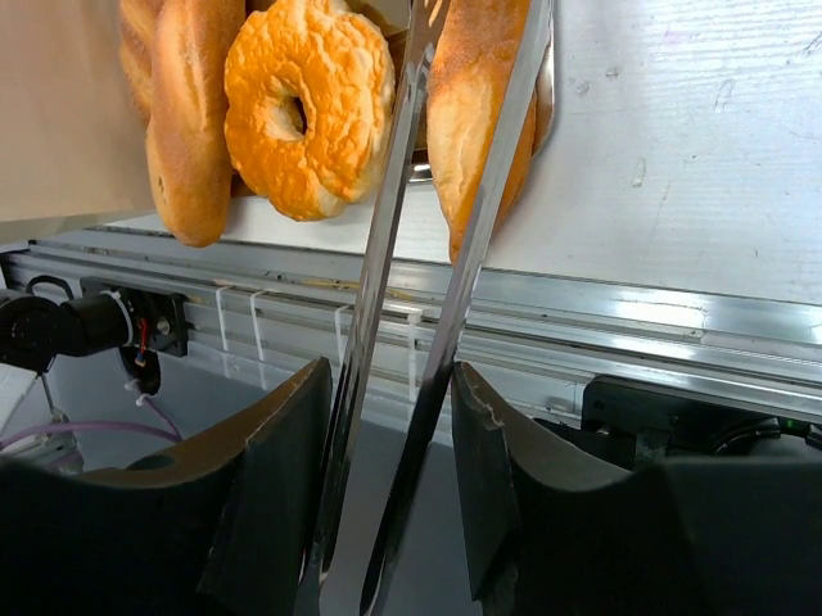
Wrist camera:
the doughnut @ (x=312, y=51) fingertip range:
23.6 centimetres.
measured fingertip distance to the baguette @ (x=478, y=48):
17.3 centimetres.
